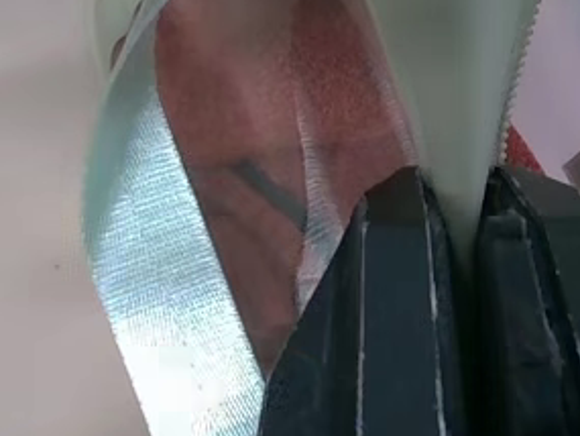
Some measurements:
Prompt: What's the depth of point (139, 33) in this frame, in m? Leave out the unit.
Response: 0.118

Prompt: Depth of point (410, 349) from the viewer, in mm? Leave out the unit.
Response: 65

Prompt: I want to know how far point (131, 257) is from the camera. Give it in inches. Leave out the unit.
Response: 4.6

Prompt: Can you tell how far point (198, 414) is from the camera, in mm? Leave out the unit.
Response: 111

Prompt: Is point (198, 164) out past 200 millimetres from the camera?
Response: No

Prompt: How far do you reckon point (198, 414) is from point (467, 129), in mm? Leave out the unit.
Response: 54

